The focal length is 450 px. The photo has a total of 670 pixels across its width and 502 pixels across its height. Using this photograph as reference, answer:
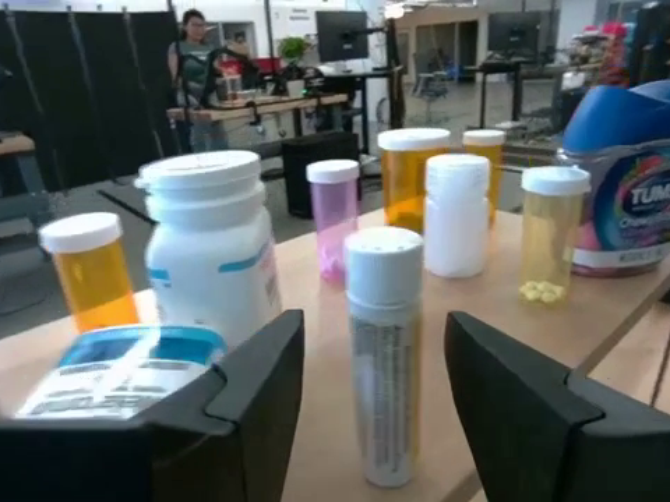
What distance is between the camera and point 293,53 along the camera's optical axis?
3424 millimetres

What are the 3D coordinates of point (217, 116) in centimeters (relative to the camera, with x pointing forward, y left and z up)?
(291.6, 75.6, 86.4)

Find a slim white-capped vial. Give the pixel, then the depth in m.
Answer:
(384, 347), 0.110 m

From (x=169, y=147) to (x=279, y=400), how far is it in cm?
477.8

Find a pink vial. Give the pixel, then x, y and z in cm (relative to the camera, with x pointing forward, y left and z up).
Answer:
(332, 216), at (24.1, 0.1, 1.8)

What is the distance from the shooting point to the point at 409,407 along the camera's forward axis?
0.118m

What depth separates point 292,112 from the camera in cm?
348.6

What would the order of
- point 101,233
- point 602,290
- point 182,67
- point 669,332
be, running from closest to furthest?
point 101,233
point 602,290
point 669,332
point 182,67

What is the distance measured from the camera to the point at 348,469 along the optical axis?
13.1 cm

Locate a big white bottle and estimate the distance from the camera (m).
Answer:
(212, 251), 0.144 m

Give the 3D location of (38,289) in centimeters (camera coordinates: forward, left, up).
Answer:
(246.1, 161.3, -20.9)

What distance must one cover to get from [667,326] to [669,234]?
277 millimetres

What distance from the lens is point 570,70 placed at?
4.812 m

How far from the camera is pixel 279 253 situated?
29.1 cm

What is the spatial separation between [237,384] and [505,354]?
4.7 cm

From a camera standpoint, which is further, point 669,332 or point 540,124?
point 540,124

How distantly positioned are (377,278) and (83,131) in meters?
4.570

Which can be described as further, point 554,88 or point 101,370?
point 554,88

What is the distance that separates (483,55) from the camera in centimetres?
501.2

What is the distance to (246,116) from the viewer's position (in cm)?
302.2
